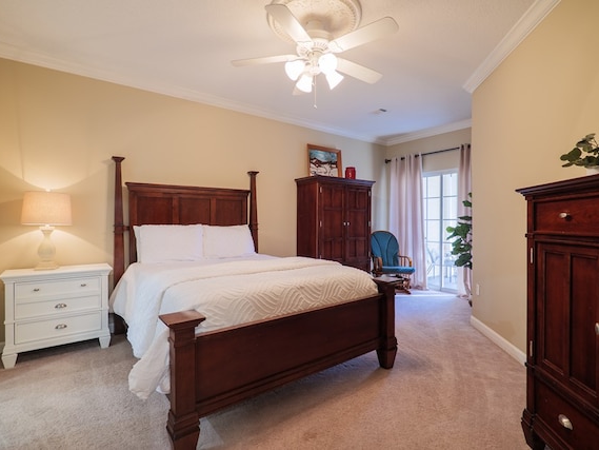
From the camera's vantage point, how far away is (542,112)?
239 centimetres

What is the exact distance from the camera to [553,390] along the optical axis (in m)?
1.43

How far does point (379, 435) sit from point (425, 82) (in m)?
3.45

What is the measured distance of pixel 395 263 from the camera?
5278 millimetres

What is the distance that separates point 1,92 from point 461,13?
3.93m

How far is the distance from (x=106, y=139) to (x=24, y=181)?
2.69ft

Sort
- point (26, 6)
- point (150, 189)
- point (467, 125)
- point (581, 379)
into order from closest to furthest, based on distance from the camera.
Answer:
point (581, 379)
point (26, 6)
point (150, 189)
point (467, 125)

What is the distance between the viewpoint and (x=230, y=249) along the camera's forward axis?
3587 mm

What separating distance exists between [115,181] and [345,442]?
3164 mm

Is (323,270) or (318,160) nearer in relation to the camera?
(323,270)

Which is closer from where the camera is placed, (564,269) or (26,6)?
(564,269)

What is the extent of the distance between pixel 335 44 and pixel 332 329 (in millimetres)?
1984

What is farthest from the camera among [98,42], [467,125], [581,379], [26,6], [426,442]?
[467,125]

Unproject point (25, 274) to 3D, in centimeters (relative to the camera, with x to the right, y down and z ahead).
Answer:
(-222, 40, 254)

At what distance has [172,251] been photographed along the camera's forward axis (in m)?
3.22

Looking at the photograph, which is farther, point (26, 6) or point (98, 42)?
point (98, 42)

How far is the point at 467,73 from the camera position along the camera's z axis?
3.30 metres

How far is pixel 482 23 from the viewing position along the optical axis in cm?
247

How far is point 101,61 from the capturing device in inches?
122

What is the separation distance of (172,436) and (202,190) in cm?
277

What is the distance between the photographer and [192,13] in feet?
7.72

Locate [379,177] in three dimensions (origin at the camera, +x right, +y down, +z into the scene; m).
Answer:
(1.53, -0.90, 5.97)

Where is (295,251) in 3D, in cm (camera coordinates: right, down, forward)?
(-6, 40, 479)
